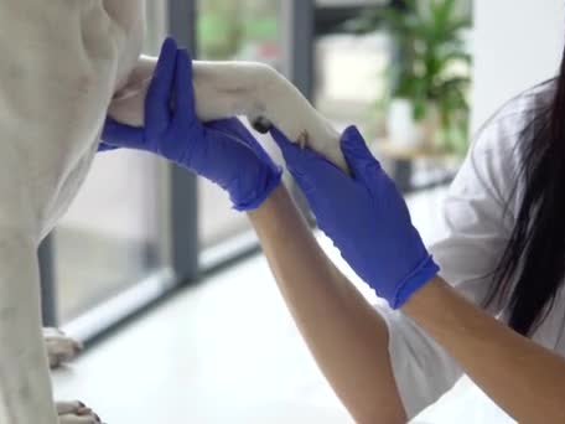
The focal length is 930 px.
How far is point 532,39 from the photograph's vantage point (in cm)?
214

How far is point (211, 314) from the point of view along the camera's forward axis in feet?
10.3

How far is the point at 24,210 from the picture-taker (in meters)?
0.75

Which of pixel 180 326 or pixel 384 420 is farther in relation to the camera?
pixel 180 326

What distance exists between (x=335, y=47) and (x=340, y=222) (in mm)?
3320

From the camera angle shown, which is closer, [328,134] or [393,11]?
[328,134]

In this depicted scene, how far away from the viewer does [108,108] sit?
955 millimetres

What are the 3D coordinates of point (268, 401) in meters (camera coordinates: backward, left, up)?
(-1.21, 0.02, -0.24)

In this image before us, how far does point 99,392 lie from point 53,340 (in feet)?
0.30

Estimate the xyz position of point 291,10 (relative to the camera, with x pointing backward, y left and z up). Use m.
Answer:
(-3.91, -0.04, 0.84)

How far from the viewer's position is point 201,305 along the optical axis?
3.22m

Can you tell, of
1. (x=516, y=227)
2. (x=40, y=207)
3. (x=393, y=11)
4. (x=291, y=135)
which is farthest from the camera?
(x=393, y=11)

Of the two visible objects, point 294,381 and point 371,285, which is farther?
point 294,381

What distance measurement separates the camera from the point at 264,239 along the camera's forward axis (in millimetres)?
1221

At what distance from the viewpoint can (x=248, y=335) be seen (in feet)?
9.68

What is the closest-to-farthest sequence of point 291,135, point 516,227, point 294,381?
1. point 291,135
2. point 516,227
3. point 294,381

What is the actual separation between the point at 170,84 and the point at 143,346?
1.92 meters

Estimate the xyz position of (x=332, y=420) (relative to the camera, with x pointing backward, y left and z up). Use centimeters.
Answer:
(-116, -6, -26)

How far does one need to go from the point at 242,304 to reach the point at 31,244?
2.50 meters

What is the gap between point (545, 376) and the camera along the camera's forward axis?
1.07 meters

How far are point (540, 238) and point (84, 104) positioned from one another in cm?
71

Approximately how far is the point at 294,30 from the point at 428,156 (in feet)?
2.60

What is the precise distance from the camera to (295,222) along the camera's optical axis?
1.22 metres
